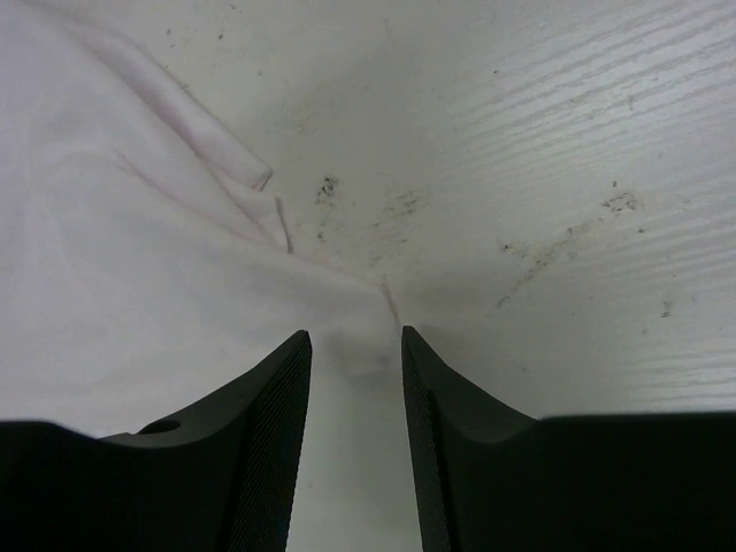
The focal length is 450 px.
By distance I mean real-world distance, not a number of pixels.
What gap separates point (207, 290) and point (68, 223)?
8.9 centimetres

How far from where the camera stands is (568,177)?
138 mm

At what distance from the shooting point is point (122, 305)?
0.218 meters

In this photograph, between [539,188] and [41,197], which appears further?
[41,197]

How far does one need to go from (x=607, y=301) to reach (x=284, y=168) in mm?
122

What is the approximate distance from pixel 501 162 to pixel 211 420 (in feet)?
0.374

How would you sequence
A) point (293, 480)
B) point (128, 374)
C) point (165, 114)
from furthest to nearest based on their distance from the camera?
point (128, 374), point (165, 114), point (293, 480)

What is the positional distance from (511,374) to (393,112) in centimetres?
9.8

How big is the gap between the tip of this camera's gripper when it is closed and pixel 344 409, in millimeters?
46

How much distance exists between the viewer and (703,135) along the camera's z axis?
12.3cm

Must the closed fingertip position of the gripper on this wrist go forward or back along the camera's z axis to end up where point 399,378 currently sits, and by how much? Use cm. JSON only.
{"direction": "forward", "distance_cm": 2.0}

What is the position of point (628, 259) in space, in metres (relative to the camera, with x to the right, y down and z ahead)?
(0.078, -0.006, 0.135)

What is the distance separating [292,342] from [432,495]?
6.6cm

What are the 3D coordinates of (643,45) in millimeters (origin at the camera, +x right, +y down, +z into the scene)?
(77, -66, 125)

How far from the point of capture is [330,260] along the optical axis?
17.2 cm

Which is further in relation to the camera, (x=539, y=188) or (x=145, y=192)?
(x=145, y=192)

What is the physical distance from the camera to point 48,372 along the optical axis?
0.248m

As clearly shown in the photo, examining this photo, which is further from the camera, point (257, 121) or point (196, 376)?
point (196, 376)

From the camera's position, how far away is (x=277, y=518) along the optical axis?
98 mm

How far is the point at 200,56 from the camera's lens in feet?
0.593

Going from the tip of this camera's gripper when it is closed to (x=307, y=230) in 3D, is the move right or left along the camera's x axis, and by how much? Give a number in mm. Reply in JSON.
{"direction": "left", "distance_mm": 19}

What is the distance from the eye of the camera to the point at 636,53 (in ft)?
0.414

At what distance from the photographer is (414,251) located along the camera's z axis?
15.9 centimetres

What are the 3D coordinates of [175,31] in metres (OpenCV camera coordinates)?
(-0.080, -0.102, 0.184)

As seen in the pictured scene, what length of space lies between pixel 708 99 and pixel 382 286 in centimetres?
11.1

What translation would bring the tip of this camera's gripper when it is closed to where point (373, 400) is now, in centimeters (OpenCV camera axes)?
(0.6, 2.7, 2.6)

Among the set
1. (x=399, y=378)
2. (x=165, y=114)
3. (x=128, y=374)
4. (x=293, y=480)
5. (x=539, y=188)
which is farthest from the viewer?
(x=128, y=374)
